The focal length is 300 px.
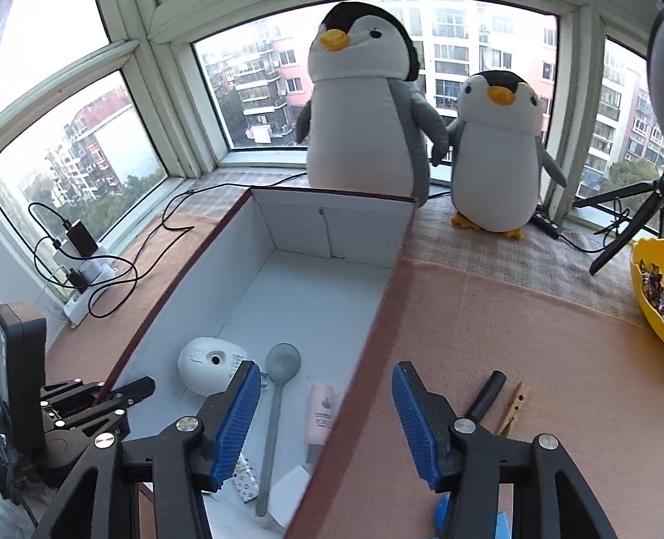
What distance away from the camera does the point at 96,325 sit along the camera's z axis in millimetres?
363

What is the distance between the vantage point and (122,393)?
18.4 cm

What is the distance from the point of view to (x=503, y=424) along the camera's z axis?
0.650 feet

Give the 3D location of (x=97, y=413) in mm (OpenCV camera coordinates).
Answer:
(-173, 102, 147)

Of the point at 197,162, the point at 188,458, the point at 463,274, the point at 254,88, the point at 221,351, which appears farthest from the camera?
the point at 197,162

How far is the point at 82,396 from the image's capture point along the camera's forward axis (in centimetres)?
17.1

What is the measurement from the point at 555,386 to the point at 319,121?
1.350 ft

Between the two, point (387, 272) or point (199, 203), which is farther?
point (199, 203)

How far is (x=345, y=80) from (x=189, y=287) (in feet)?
0.938

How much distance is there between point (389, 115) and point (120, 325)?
46.5 centimetres

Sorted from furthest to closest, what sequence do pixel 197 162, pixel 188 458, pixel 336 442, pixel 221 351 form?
pixel 197 162, pixel 221 351, pixel 336 442, pixel 188 458

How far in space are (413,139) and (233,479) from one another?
1.369 ft

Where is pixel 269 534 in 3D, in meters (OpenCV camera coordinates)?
(-0.051, 0.217, 0.166)

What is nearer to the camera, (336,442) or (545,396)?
(336,442)

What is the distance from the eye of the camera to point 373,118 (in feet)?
1.044

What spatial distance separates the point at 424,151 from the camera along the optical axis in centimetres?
35.8

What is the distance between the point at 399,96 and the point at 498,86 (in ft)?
0.386

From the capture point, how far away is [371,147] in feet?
1.123

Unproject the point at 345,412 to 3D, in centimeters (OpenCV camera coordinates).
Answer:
(0.8, 8.1, 15.5)

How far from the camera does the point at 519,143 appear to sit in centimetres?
26.5

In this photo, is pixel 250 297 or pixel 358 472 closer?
pixel 358 472

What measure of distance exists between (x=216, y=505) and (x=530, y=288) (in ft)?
1.328

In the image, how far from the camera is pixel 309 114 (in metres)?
0.390
